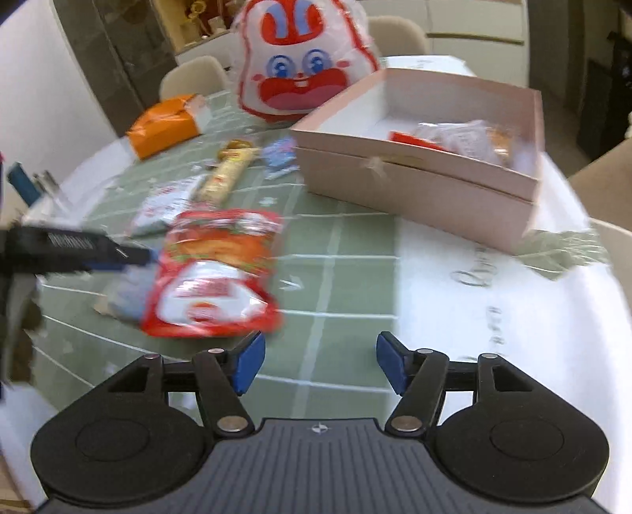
<question>How much distance separates the camera from point (83, 289)? Answer in centimeters.</question>
<answer>27.9cm, roughly.</answer>
<question>At what distance from the camera does point (512, 49) appear? Answer in centimeters.</question>
<answer>76.6cm.</answer>
<question>what depth is point (474, 114) at
Answer in centimeters.</question>
<answer>It's about 28.2cm away.</answer>
<question>Of point (254, 293) and point (407, 398), which one is farther from the camera?</question>
<answer>Point (254, 293) is more distant.</answer>
